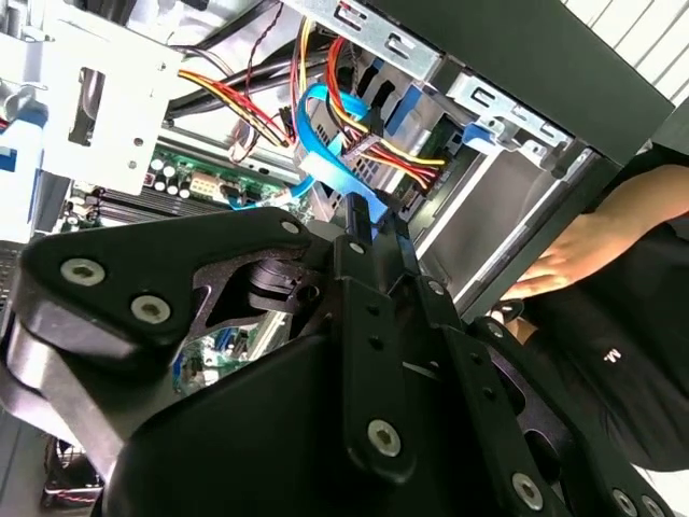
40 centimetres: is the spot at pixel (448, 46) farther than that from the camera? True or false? false
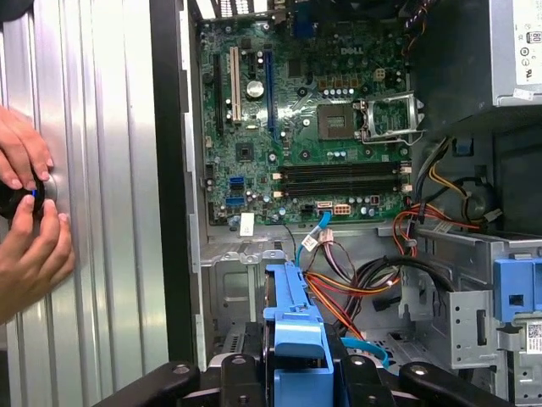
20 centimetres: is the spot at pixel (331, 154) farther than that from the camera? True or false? true
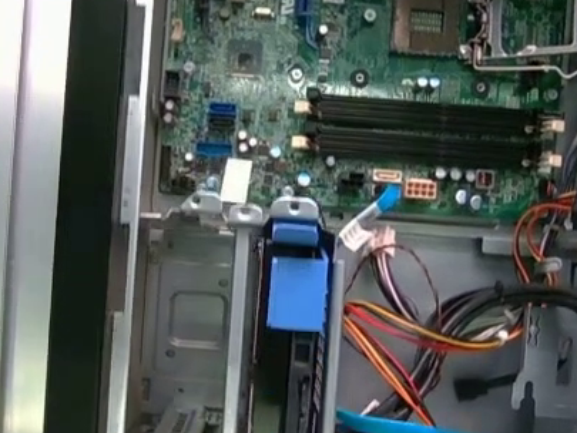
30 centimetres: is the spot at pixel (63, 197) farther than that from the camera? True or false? false
